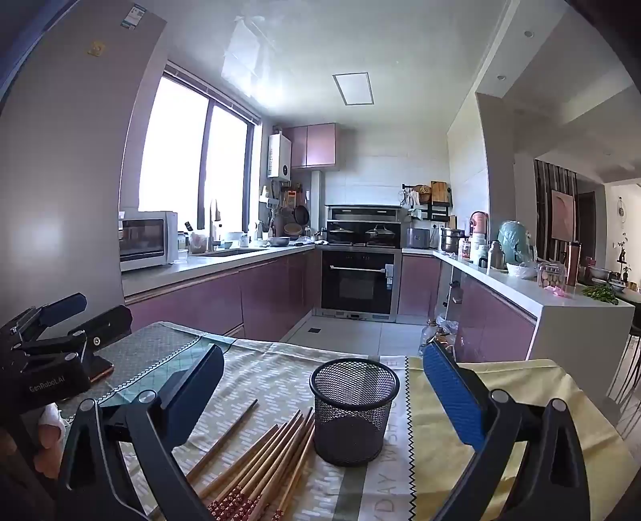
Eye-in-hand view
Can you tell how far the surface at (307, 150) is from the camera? Looks like 106 in.
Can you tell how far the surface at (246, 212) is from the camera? Looks like 98 in.
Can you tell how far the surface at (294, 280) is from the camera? Looks like 86 in.
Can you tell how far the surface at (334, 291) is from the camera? Looks like 103 in.
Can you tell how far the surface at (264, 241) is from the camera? Looks like 90 in.
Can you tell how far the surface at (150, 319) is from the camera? Looks like 28 in.
